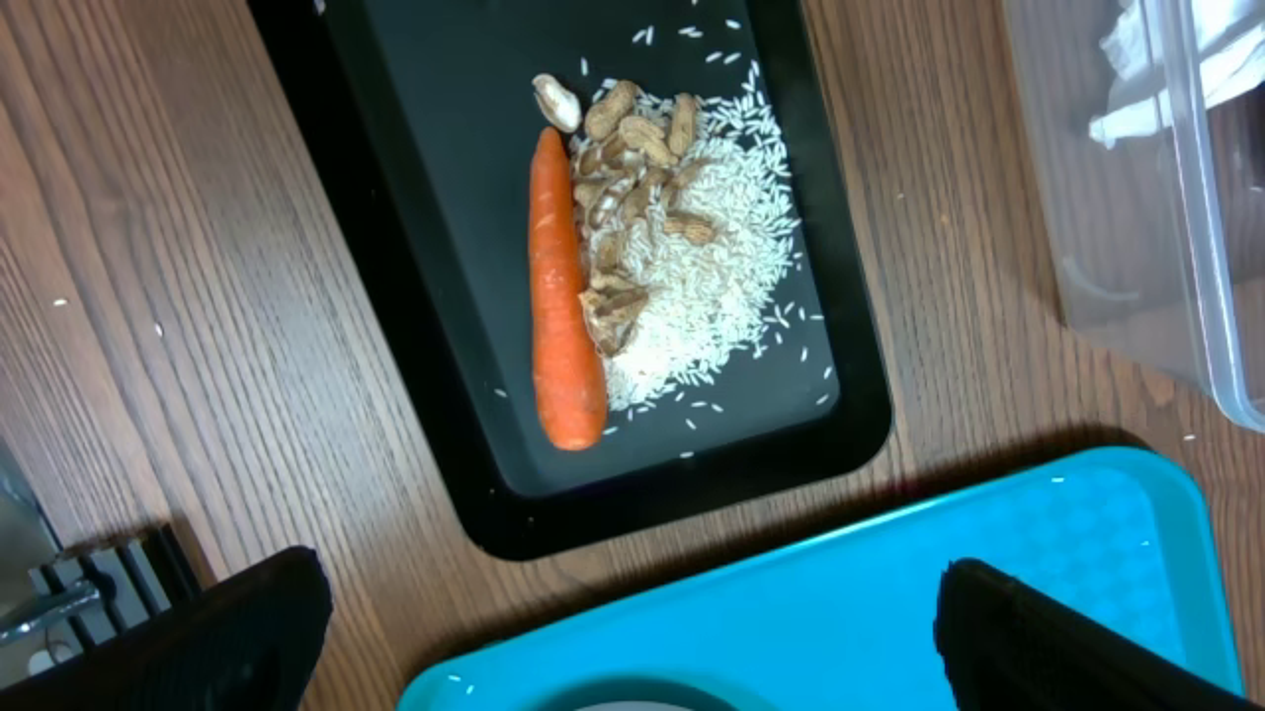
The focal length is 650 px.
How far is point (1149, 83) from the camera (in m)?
0.185
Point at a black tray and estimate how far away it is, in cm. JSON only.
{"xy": [406, 72], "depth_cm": 26.7}
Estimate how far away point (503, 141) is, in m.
0.273
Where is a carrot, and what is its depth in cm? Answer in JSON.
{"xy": [568, 376], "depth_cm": 26.8}
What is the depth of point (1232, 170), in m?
0.274
